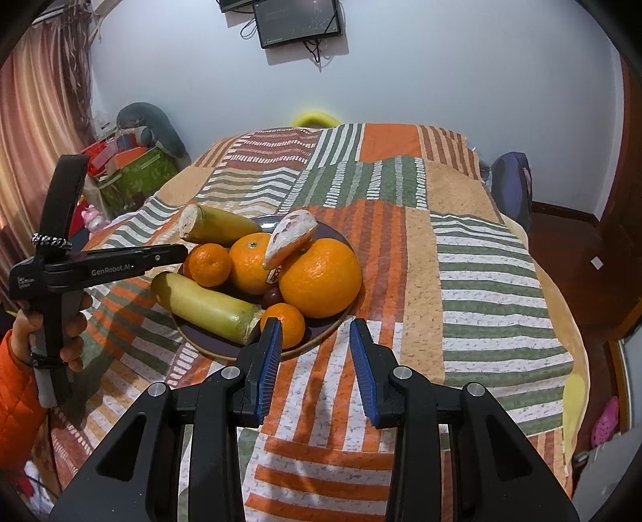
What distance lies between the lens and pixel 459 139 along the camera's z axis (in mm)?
419

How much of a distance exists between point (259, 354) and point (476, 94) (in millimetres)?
1408

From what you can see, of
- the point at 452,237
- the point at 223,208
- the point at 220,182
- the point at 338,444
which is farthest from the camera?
the point at 220,182

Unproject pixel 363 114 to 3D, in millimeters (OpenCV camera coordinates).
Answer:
(251, -766, 1073)

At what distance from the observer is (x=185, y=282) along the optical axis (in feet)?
0.65

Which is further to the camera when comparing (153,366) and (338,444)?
(153,366)

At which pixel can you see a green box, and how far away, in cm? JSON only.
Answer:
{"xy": [136, 176], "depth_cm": 114.4}

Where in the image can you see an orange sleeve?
[16, 385]

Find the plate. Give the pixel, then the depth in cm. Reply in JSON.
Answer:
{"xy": [212, 344], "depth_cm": 18.8}

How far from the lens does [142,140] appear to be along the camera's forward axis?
3.726 feet

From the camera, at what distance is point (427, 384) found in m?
0.07

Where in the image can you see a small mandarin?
(283,323)

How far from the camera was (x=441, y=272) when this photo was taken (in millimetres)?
219

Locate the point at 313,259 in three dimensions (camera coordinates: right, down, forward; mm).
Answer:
(0, -5, 183)

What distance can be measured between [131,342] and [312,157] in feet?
1.46

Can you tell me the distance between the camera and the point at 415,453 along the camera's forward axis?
44 mm

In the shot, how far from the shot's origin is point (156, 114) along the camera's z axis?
109.7cm

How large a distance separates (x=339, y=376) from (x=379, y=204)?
223 millimetres

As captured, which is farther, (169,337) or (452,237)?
(452,237)

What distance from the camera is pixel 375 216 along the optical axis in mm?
298

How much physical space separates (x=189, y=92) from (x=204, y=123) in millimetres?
240
